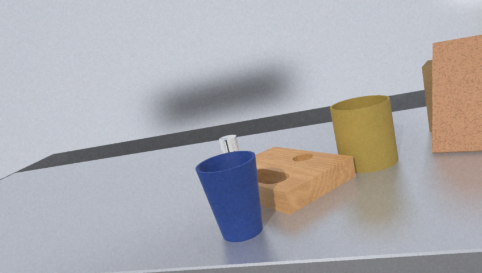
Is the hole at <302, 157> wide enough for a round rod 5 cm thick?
no

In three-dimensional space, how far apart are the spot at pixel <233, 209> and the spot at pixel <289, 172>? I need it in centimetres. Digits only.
13

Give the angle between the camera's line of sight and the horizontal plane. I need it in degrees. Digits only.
13

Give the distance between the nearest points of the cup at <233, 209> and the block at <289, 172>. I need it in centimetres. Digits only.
3

